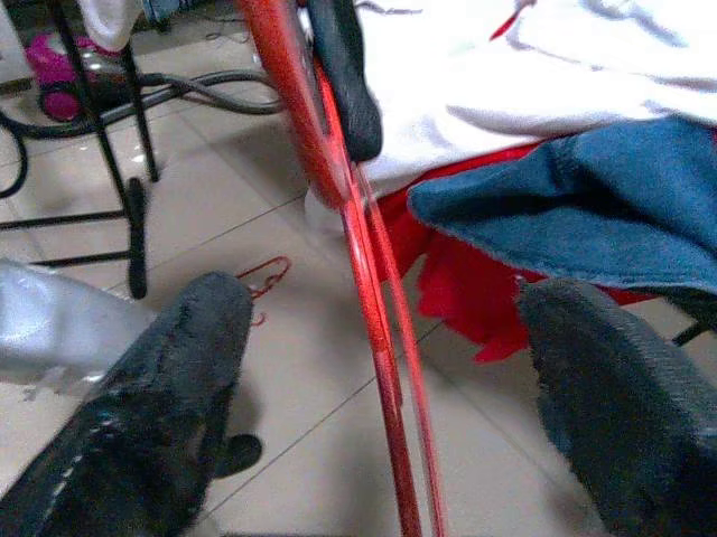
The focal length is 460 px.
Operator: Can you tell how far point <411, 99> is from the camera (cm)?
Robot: Approximately 35.6 cm.
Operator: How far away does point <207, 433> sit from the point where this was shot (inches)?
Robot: Point <207, 433> sits about 2.9 in away.
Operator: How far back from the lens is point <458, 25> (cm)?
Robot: 54.5 cm from the camera.
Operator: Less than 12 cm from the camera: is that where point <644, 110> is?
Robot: No.
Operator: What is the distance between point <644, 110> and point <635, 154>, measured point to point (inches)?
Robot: That's roughly 1.7 in.
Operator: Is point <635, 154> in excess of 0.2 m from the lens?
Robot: Yes.
